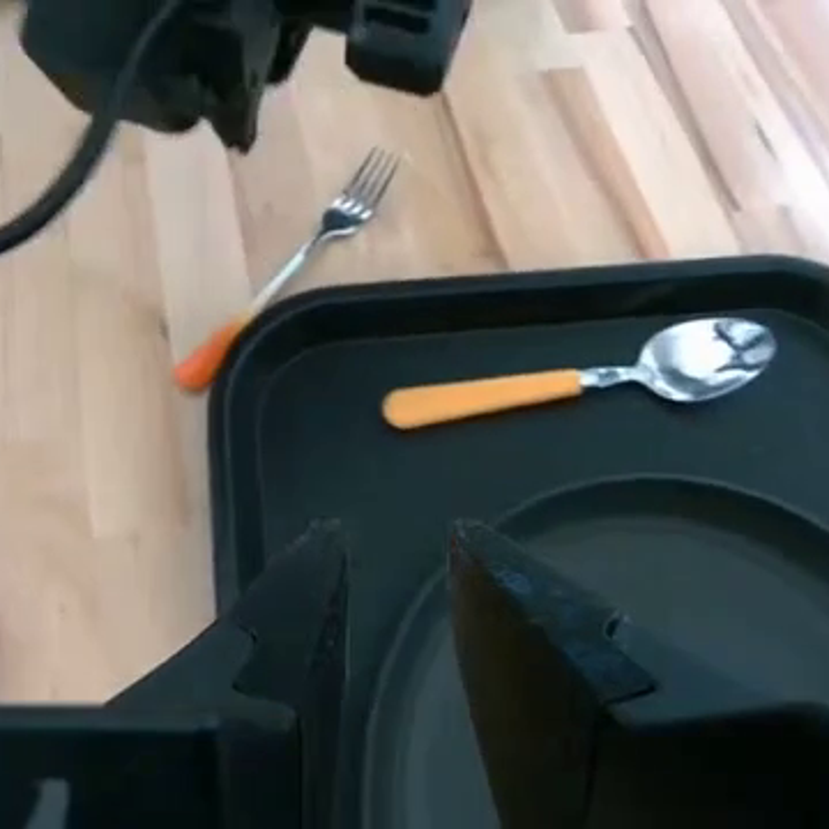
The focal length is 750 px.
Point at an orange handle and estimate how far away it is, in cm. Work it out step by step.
Location: (450, 401)
Edges: (382, 411), (579, 386)
Size in the image = √((579 - 382)² + (411 - 386)²) = 199 px
True size ≈ 9.9 cm
Depth = focal length · true size / size in the image = 750 · 9.9 / 199 = 37.3 cm
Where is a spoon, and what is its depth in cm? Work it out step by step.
Location: (705, 355)
Edges: (412, 428), (775, 343)
Size in the image = √((775 - 412)² + (428 - 343)²) = 373 px
True size ≈ 18.7 cm
Depth = focal length · true size / size in the image = 750 · 18.7 / 373 = 37.6 cm
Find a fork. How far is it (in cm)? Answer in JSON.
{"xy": [348, 215], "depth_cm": 41.9}
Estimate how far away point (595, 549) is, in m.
0.335
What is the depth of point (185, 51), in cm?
21.7
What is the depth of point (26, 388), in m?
0.372
